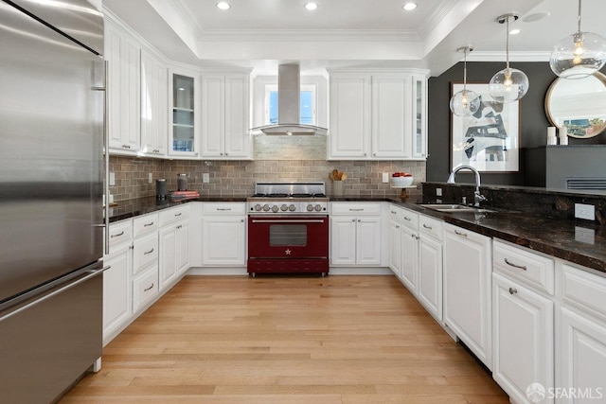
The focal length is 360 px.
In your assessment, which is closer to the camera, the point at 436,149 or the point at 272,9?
the point at 272,9

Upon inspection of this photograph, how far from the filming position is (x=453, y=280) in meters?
2.38

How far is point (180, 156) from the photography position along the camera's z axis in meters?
4.25

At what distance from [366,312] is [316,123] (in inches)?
97.9

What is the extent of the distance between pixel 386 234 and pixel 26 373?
11.3ft

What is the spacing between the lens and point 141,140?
346 centimetres

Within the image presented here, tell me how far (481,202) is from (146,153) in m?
3.17

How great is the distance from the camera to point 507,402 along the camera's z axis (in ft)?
5.96

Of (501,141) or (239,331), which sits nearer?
(239,331)

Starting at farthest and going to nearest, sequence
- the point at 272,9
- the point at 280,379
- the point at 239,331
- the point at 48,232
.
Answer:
the point at 272,9
the point at 239,331
the point at 280,379
the point at 48,232

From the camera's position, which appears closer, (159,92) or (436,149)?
(159,92)

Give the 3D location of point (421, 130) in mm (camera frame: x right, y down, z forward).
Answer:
(1442, -873, 4410)

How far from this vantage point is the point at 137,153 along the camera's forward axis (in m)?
3.41

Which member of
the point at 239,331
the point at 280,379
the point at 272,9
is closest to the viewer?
the point at 280,379

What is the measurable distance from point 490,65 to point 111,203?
15.6 feet

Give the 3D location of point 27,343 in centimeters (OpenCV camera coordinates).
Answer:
(-115, 59, 151)

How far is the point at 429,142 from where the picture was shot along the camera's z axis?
473 centimetres

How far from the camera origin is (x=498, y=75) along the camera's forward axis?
303cm

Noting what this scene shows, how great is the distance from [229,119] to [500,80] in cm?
288

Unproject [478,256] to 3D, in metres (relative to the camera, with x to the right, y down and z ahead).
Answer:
(0.97, 0.30, 2.00)

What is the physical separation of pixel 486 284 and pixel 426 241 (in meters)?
1.01

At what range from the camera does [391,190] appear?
4734 millimetres

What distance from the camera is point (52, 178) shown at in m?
1.62
